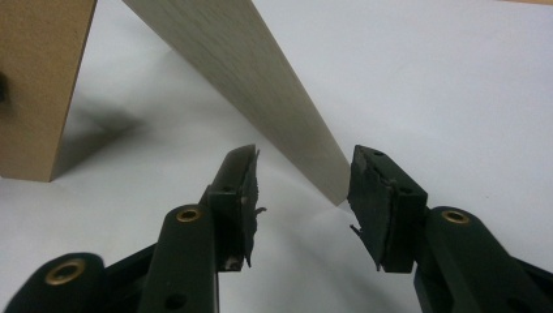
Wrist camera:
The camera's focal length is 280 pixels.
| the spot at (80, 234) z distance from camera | 17 centimeters |
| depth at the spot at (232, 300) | 13 centimeters |
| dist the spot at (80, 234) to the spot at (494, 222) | 22 centimeters |
